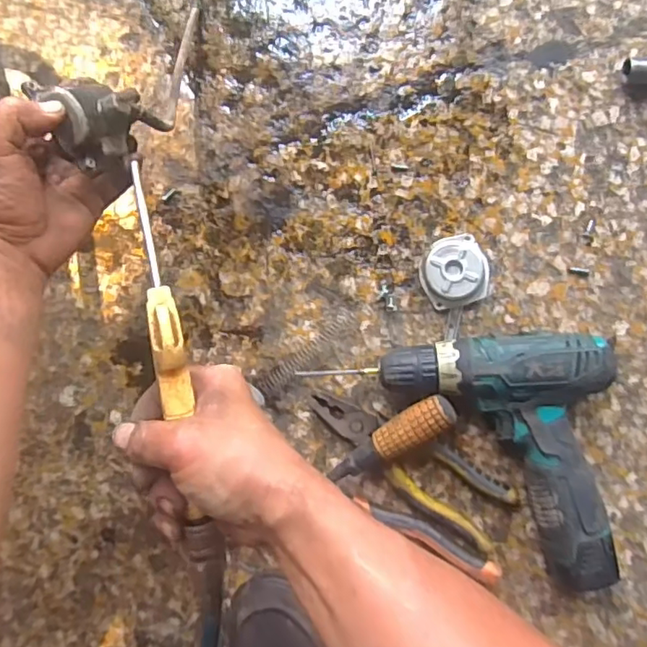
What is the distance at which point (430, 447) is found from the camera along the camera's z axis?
51.7 cm

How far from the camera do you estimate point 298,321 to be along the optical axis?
53.8 centimetres

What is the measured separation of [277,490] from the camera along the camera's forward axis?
12.67 inches

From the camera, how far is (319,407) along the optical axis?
0.531m

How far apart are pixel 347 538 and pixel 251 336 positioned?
0.267 metres

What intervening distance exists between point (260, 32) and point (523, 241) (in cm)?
32.7

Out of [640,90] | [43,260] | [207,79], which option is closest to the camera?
[43,260]

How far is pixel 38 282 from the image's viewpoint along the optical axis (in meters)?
0.352

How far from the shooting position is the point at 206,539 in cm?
36.2

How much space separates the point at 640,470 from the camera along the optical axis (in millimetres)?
503

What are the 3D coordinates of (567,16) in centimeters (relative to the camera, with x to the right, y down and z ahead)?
(22.9, -28.9, 47.9)

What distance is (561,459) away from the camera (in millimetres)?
467

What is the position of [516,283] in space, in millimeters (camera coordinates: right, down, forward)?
(175, -40, 505)

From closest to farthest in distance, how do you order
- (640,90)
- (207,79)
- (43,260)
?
(43,260) < (640,90) < (207,79)

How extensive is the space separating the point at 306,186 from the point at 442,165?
0.131 m

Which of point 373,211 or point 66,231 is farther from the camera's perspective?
point 373,211

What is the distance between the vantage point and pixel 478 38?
490 mm

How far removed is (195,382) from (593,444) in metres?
0.355

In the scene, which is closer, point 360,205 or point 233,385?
point 233,385

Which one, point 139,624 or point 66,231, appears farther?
point 139,624

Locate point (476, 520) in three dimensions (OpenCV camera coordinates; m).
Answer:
(0.135, 0.166, 0.527)

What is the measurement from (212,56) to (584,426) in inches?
19.43

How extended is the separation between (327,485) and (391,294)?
23.2cm
